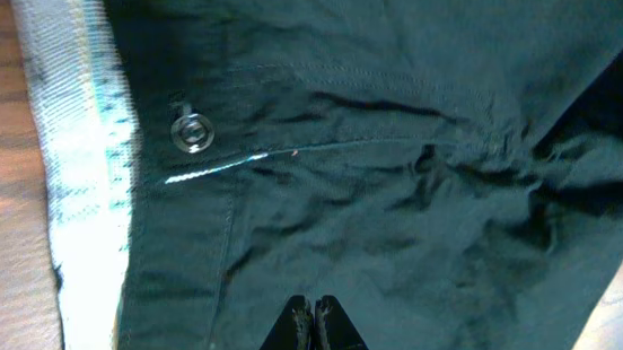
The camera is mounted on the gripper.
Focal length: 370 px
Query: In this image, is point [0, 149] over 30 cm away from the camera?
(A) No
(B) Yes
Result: A
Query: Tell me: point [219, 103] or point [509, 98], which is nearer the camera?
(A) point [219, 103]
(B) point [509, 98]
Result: A
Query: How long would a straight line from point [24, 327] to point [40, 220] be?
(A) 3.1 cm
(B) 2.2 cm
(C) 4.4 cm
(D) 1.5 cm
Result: C
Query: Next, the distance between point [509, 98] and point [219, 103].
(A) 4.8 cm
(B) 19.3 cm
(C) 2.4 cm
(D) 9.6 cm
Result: B
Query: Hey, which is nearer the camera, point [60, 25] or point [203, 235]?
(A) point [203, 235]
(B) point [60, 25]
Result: B
